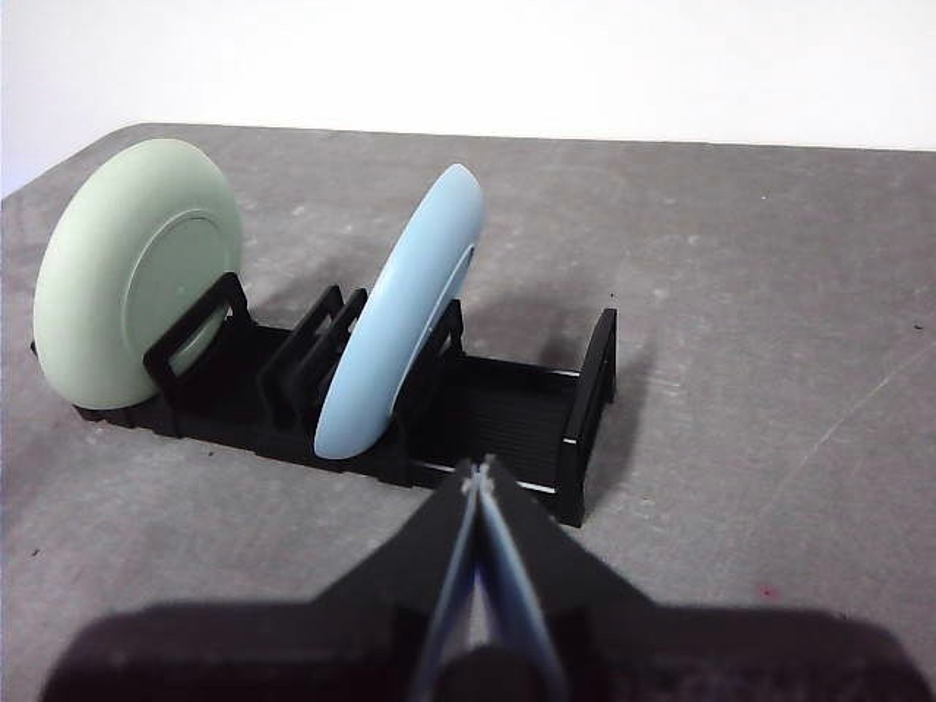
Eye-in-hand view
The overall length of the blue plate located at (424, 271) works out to 17.7 cm.
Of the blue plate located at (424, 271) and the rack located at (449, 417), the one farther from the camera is the rack.
